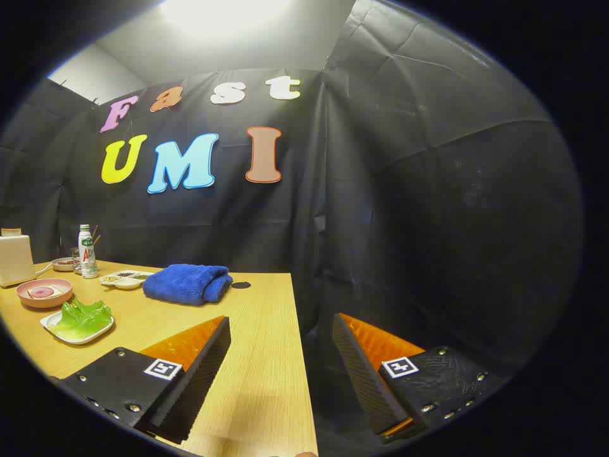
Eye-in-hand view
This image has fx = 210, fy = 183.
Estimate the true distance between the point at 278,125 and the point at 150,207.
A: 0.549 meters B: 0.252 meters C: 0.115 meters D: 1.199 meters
A
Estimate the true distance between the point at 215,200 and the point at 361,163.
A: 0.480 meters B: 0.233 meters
A
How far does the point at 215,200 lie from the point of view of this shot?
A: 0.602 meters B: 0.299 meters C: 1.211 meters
A
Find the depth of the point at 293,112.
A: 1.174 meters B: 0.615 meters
B
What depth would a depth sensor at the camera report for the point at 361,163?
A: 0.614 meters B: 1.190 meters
A
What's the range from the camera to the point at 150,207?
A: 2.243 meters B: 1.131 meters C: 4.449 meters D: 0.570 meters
D
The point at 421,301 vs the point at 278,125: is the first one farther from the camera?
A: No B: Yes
A
